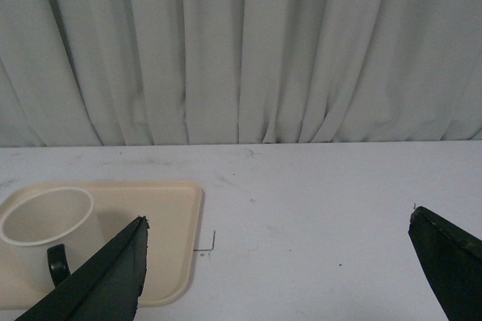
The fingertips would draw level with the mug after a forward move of 161 mm.
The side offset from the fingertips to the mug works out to 190 mm to the left.
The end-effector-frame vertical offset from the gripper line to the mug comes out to 182 mm down.
